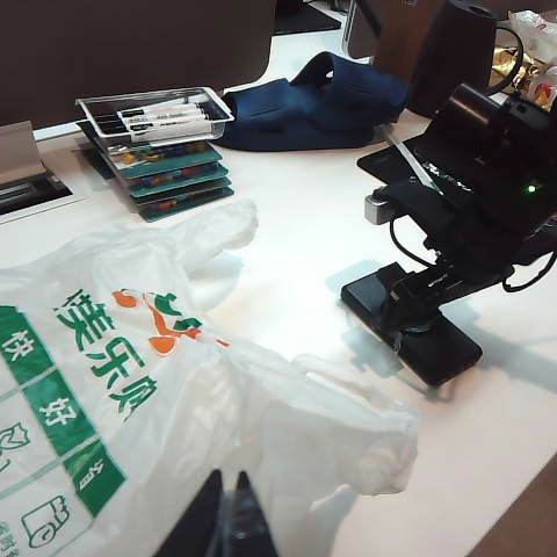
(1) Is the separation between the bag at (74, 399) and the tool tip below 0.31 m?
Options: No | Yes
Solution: Yes
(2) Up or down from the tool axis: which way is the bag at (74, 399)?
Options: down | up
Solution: down
